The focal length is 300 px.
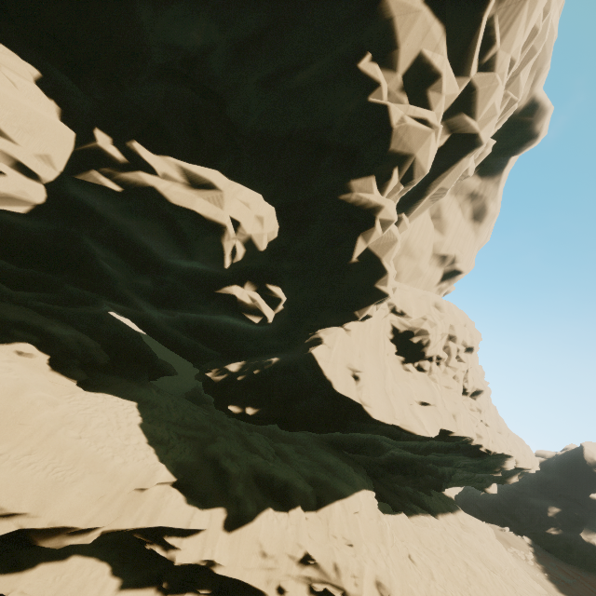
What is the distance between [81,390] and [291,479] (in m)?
10.5

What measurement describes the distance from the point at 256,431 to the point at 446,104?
21.4 m

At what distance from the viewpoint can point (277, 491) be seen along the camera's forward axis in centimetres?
1377

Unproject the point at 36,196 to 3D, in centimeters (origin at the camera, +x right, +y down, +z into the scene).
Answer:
(-880, -340, 1004)

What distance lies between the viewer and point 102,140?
1083cm

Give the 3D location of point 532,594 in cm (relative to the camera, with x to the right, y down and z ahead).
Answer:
(1646, 2084, 2094)

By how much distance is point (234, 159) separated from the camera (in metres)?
13.4

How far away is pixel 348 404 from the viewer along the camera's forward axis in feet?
41.5

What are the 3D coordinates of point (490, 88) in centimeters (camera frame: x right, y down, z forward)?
(948, -1035, 1469)

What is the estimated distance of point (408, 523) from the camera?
18594mm

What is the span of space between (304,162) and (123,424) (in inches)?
544

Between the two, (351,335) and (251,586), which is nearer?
(251,586)

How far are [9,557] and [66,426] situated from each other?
3584 mm

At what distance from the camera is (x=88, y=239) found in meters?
13.1

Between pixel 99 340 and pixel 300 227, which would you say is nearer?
pixel 300 227

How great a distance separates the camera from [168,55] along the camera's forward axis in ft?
42.9

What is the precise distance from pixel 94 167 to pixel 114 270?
5302mm

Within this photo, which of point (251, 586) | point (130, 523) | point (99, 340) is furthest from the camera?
point (99, 340)

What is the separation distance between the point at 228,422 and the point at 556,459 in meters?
74.4

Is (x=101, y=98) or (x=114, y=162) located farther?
(x=101, y=98)

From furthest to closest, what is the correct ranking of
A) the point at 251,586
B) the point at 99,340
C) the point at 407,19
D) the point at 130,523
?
the point at 99,340 > the point at 407,19 > the point at 251,586 > the point at 130,523

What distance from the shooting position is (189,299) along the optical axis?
47.7 feet

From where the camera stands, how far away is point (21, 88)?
29.8 ft
